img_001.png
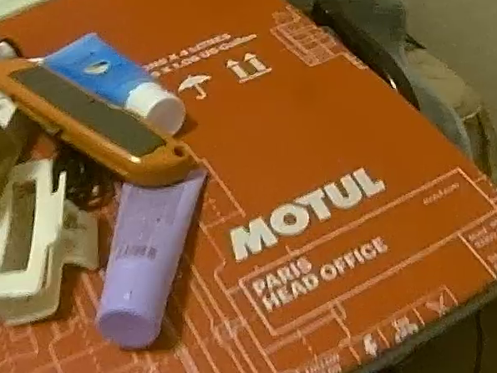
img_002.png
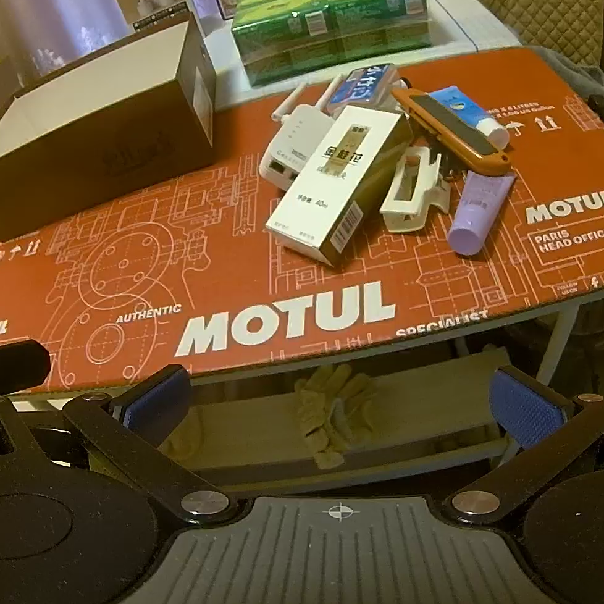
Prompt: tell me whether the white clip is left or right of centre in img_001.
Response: left

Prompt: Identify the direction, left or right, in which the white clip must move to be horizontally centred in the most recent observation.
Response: left

